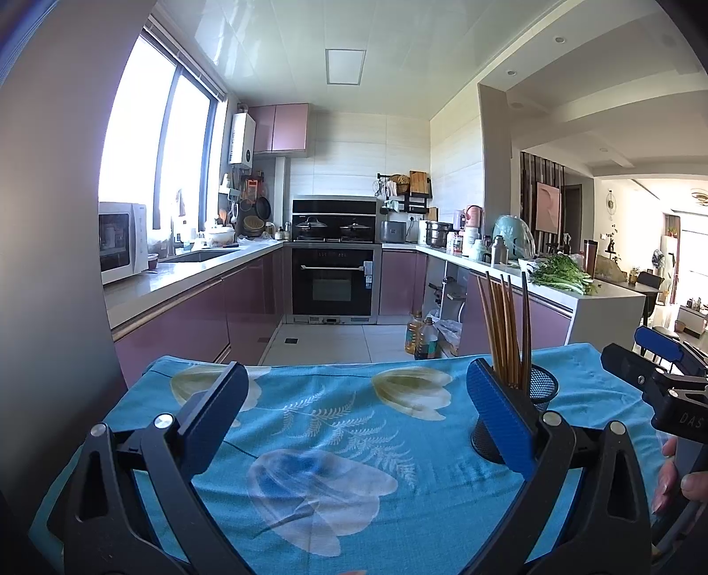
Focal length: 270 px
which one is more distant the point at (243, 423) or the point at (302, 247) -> point at (302, 247)
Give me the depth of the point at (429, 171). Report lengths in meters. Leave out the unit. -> 2.9
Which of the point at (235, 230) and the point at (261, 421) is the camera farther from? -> point at (235, 230)
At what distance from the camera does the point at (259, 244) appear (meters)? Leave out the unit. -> 2.1
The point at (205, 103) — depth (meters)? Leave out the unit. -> 1.7
